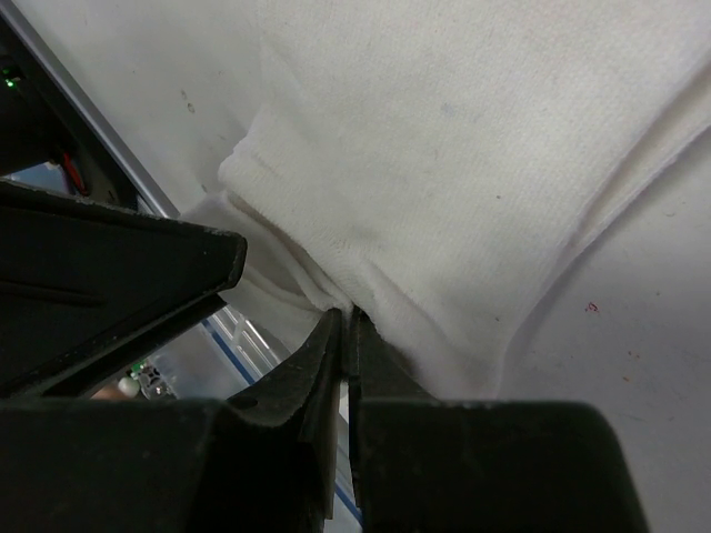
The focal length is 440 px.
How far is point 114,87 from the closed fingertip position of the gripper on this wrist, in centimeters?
15.9

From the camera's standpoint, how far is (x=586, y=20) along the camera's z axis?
63mm

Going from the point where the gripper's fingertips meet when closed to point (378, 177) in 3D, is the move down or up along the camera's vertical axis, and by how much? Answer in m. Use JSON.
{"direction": "up", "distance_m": 0.040}

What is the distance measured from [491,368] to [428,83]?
73 millimetres

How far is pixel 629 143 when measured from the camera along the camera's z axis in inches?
2.60

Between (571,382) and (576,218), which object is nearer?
(576,218)

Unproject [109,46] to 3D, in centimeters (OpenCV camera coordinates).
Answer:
(-10.8, -9.2, 18.3)

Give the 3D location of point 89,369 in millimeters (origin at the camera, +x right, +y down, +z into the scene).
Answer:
(-85, 32, 133)

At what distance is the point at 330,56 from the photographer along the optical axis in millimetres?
99

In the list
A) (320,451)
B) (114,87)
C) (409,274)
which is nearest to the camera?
(320,451)

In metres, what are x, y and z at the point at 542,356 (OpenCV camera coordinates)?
(0.042, 0.022, 0.102)

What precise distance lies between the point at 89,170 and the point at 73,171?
38mm

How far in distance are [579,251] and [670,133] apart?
0.082 feet

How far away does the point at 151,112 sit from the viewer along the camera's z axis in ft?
0.61

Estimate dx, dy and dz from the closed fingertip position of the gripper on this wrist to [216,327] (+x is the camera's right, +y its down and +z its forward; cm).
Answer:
(-9.1, 2.2, 13.4)

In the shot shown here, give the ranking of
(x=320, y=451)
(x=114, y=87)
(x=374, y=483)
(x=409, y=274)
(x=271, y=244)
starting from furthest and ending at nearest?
(x=114, y=87)
(x=271, y=244)
(x=409, y=274)
(x=320, y=451)
(x=374, y=483)

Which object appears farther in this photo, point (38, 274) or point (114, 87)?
point (114, 87)

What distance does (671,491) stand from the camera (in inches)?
3.76

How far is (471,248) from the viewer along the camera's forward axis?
0.10 metres

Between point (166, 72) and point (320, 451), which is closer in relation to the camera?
point (320, 451)

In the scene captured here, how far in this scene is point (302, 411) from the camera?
67 millimetres

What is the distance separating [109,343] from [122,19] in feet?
0.42

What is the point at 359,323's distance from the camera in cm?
12.5

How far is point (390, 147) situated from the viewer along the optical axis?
3.99 inches

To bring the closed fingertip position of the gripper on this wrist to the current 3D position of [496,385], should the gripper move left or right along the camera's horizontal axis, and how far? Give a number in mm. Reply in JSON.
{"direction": "right", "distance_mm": 41}

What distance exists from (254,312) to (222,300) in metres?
0.01

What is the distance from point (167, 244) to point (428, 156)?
6.8cm
